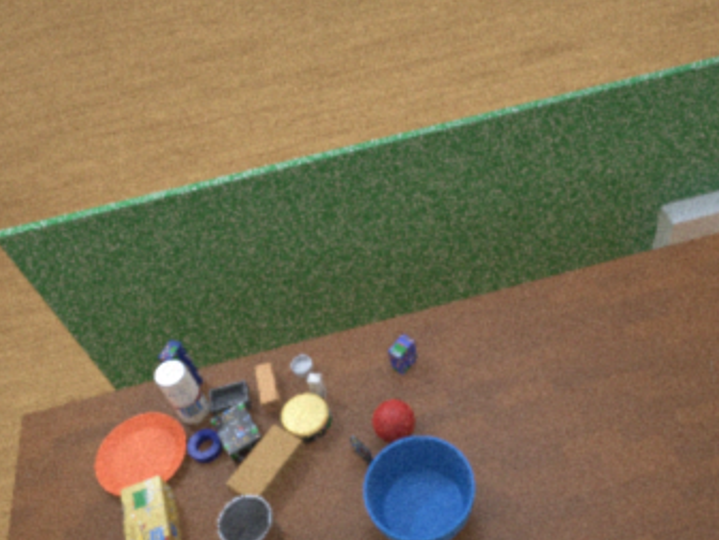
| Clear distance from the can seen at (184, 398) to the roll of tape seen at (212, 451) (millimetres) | 28 |
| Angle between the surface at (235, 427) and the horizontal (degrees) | 0 |
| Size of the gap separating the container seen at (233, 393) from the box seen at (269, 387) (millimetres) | 22 |
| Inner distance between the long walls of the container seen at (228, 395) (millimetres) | 40 |
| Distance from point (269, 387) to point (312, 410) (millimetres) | 99 |
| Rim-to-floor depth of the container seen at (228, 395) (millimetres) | 27 |
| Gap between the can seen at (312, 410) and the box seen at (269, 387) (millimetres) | 18 |
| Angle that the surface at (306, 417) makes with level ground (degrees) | 1 |
